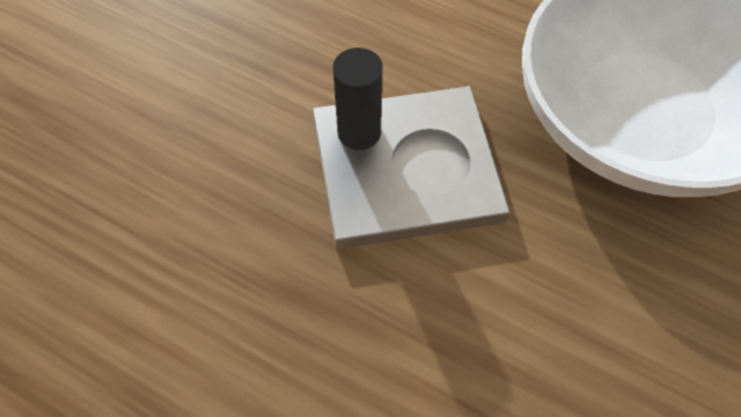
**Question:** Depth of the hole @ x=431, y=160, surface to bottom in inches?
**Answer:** 0.2 inches.

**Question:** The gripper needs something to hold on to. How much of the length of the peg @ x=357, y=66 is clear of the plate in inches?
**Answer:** 1.7 inches.

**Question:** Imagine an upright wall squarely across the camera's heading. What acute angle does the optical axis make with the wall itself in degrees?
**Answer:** 29 degrees.

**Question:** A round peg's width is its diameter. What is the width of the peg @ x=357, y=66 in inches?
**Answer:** 0.8 inches.

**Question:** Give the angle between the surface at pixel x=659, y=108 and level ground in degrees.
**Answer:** 0 degrees.

